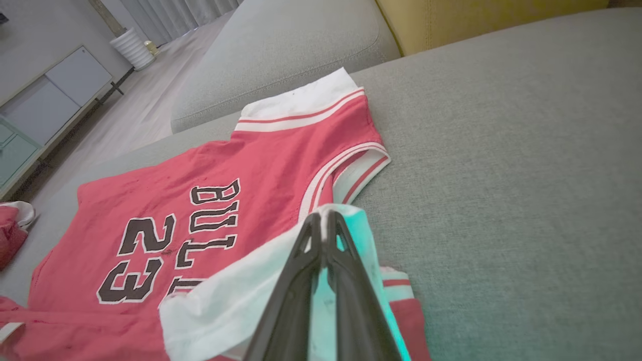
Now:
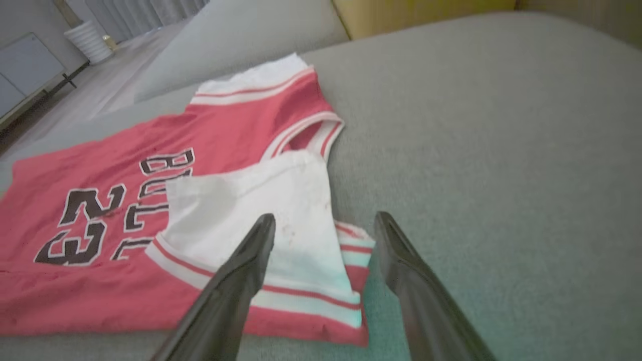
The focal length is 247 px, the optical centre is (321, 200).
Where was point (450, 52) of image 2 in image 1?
[552, 88]
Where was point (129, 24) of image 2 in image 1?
[167, 27]
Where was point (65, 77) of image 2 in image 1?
[113, 85]
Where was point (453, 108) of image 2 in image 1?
[573, 193]
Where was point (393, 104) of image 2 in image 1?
[481, 179]
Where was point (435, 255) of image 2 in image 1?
out of view
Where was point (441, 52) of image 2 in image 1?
[539, 86]
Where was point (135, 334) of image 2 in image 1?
out of view
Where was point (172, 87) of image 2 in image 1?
[207, 111]
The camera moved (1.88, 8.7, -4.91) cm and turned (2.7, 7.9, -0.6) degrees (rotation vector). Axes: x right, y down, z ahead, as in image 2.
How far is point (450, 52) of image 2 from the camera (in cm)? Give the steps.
In image 1: (552, 88)
Lens distortion: too large to triangulate
Depth by eye ≈ 28.0 cm
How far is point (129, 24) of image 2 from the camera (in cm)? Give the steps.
In image 1: (167, 27)
Lens distortion: too large to triangulate
Depth by eye ≈ 309.1 cm
